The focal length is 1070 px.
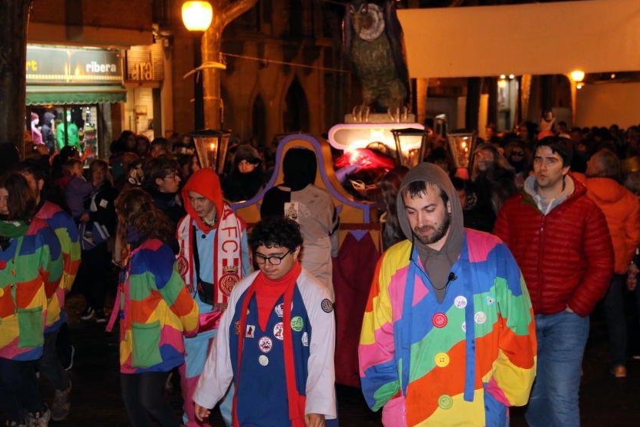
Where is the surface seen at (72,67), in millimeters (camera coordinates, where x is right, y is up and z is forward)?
(-5446, 3216, 23689)

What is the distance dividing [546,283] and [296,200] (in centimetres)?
215

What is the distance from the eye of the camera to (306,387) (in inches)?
196

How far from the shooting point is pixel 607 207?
825cm

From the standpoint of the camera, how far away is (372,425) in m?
7.86

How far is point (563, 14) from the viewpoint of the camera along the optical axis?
14975 mm

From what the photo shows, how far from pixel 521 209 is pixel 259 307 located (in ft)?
6.29

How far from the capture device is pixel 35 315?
706 centimetres

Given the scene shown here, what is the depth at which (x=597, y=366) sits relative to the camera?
373 inches

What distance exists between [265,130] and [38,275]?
28.8 m

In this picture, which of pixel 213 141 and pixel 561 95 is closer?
pixel 213 141

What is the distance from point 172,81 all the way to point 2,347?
22.7 meters

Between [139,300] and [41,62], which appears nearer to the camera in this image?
[139,300]

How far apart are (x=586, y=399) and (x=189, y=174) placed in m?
6.01

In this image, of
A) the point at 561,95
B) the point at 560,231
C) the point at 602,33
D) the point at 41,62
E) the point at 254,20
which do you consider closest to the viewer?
the point at 560,231

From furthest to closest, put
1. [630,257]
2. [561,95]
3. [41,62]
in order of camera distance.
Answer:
[561,95], [41,62], [630,257]

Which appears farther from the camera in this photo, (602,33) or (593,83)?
(593,83)

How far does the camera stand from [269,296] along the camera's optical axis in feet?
16.4

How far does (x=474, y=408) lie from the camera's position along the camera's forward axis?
415 centimetres

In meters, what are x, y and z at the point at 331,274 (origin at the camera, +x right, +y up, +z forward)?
(0.08, -0.44, 7.75)

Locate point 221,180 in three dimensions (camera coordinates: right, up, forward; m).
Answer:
(-1.09, 0.36, 11.90)

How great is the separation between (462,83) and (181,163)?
33635mm

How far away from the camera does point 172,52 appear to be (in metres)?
29.2
